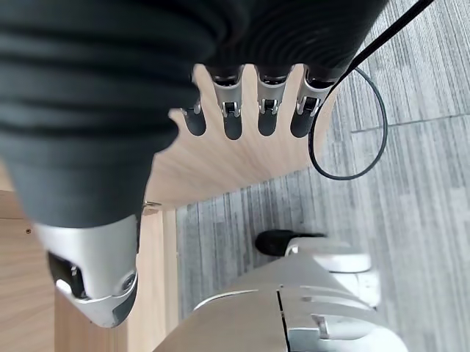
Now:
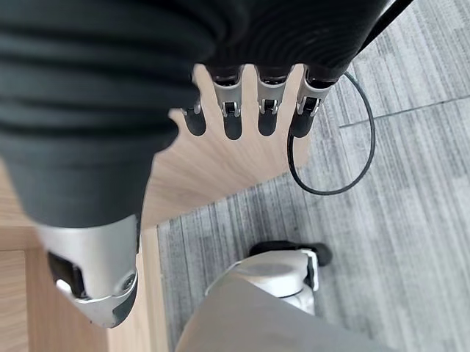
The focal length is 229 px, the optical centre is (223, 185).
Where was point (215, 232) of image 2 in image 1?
[228, 219]
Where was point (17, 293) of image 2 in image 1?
hidden
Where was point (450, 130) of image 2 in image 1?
[455, 143]
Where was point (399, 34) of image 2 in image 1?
[417, 48]
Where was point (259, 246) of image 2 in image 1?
[266, 233]
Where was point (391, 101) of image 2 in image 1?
[402, 111]
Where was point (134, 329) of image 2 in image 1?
[151, 296]
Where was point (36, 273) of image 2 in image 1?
hidden
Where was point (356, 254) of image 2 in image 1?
[354, 249]
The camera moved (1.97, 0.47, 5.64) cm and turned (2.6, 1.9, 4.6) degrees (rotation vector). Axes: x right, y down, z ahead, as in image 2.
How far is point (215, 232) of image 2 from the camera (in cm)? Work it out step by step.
In image 1: (228, 219)
Lens distortion: small
Without the rotation = (228, 219) rotated by (-2.6, -1.9, -4.6) degrees = (224, 229)
Shift in x = 224 - 215 = 9 px, too small to triangulate
Depth by eye: about 56.4 cm
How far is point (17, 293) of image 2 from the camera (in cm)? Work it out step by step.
In image 1: hidden, so can't triangulate
Depth by eye: about 52.5 cm
